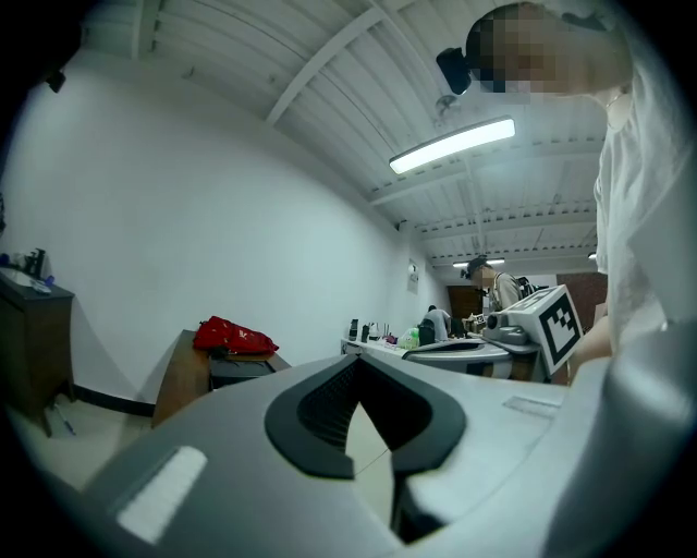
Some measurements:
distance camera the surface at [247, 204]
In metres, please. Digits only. 1.139
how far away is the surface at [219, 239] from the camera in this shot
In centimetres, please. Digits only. 99.8
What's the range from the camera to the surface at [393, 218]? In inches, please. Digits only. 113.1
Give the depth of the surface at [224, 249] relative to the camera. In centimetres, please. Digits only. 103.1
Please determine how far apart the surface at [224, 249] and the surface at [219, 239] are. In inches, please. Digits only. 3.3
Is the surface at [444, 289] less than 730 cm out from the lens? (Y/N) Y.
